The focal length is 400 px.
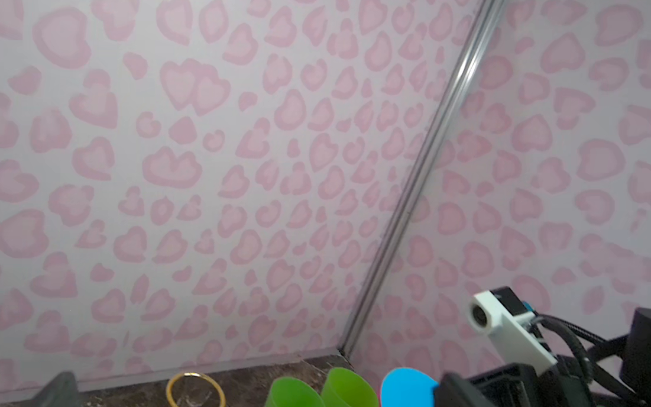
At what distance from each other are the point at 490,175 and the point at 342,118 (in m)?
0.350

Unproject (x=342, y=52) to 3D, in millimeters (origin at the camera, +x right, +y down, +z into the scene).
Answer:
(25, -267, 747)

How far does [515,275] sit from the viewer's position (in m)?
0.887

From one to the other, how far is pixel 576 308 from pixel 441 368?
0.294 metres

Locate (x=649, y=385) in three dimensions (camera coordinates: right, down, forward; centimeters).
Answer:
(25.2, 13.3, 38.7)

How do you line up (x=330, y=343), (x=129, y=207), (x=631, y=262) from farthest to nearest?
(x=330, y=343) → (x=631, y=262) → (x=129, y=207)

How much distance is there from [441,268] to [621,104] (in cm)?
44.0

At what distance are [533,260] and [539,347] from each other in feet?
1.626

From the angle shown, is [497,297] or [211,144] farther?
[211,144]

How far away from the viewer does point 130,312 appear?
0.661 meters

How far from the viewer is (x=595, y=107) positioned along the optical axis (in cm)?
81.8

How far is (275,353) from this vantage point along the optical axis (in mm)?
955

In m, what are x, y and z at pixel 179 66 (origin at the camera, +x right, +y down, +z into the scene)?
(-0.224, -0.194, 0.558)

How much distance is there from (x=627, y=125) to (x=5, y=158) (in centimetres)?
99.1

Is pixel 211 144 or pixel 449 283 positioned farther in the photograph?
pixel 449 283

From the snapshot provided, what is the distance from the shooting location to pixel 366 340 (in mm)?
1098

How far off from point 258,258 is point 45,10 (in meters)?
0.544

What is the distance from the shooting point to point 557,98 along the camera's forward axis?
0.858m

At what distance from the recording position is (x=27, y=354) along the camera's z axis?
568 mm

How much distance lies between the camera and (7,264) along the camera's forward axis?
1.643 feet

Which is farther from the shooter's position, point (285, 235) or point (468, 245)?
point (468, 245)

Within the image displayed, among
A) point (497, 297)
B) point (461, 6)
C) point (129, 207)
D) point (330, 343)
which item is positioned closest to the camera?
point (497, 297)

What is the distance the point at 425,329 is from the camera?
3.274 ft
